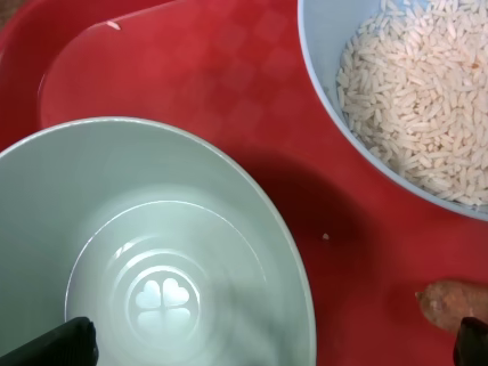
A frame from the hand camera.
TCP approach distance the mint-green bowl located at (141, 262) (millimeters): 50
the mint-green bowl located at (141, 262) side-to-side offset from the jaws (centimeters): left 5
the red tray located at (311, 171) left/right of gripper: right
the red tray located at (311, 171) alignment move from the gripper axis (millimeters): right 13 and up 21
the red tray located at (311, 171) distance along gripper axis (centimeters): 6
